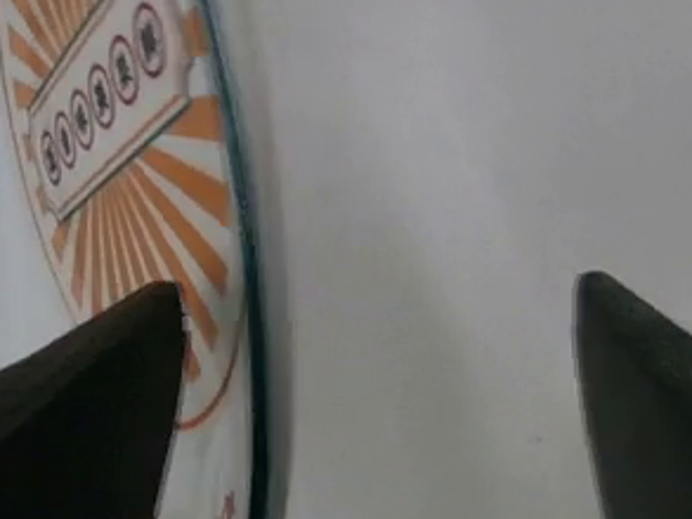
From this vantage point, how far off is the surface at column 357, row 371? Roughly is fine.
48 cm
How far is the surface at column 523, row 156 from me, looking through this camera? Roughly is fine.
47 cm
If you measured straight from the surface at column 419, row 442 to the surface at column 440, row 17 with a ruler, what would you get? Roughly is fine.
24 cm
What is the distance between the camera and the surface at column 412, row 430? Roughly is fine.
45 cm
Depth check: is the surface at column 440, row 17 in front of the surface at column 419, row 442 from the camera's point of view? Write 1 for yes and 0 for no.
0
